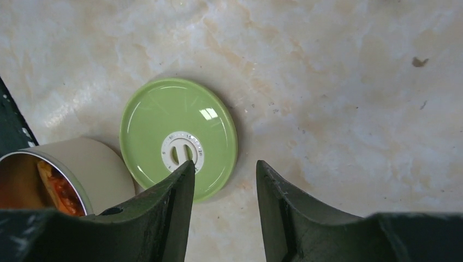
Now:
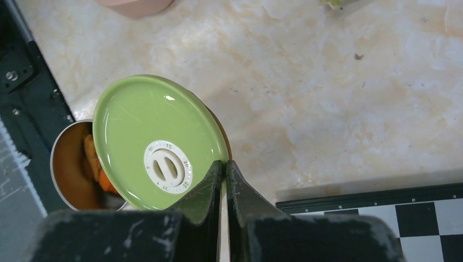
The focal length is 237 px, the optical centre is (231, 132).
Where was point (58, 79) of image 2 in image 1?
[7, 82]
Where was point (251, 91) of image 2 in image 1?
[252, 108]
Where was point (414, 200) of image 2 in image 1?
out of view
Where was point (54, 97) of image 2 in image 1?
[5, 105]
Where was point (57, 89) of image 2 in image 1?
[7, 95]
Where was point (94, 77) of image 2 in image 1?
[48, 81]
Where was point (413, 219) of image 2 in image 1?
out of view
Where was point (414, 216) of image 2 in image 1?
out of view
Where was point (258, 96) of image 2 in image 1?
[262, 116]
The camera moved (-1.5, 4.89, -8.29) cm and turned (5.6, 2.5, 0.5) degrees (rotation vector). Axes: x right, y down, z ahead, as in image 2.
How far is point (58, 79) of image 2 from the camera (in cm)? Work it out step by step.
In image 1: (7, 82)
Lens distortion: small
Without the rotation = (7, 82) rotated by (-5.6, -2.5, -0.5) degrees = (-10, 106)
Disparity in x = -10 - 58 = -68 px
Pixels from centre = -10 - 231 = -241 px
Depth = (focal length * move right - pixels from centre * move ahead) / disparity = (237 * (-1.5) - (-241) * (-8.29)) / (-68) = (-355.5 - 1997.89) / (-68) = -2353.39 / (-68) = 34.6 cm
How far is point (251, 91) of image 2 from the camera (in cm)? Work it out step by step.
In image 1: (252, 108)
Lens distortion: small
Without the rotation = (252, 108) rotated by (-5.6, -2.5, -0.5) degrees = (241, 131)
Disparity in y = 131 - 91 = 40 px
Pixels from centre = 131 - 132 = -1 px
Depth = (focal length * move down - pixels from centre * move ahead) / disparity = (237 * 4.89 - (-1) * (-8.29)) / 40 = (1158.93 - 8.29) / 40 = 1150.64 / 40 = 28.8 cm
